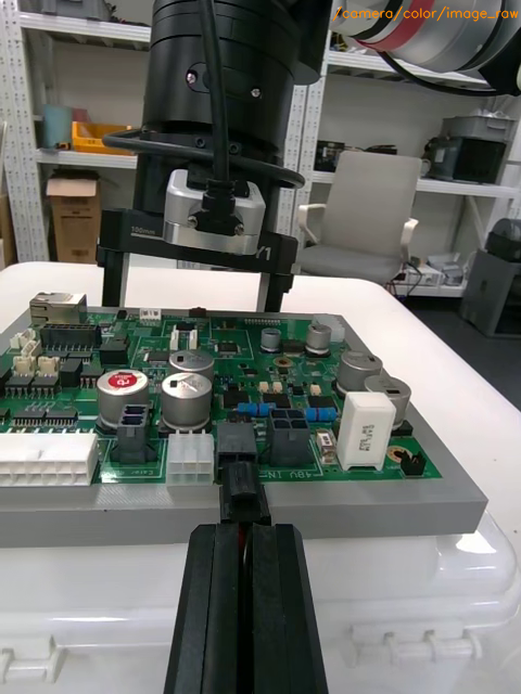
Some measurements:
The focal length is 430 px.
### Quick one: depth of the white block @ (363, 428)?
About 13.4 centimetres.

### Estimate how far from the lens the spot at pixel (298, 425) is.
About 14.0 centimetres.

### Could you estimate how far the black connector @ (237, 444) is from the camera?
About 12.9 centimetres.

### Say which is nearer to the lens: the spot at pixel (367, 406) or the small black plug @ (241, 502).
The small black plug @ (241, 502).

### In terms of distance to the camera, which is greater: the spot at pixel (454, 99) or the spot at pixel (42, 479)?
The spot at pixel (454, 99).

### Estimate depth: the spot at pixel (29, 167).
About 213.6 centimetres.

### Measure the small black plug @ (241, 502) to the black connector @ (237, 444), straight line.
About 2.2 centimetres.

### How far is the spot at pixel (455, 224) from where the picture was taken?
About 291.2 centimetres.

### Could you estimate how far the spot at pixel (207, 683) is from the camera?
About 6.8 centimetres.

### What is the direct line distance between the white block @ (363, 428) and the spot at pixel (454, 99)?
About 319.8 centimetres.

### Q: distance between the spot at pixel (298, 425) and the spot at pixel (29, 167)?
About 249.0 centimetres.

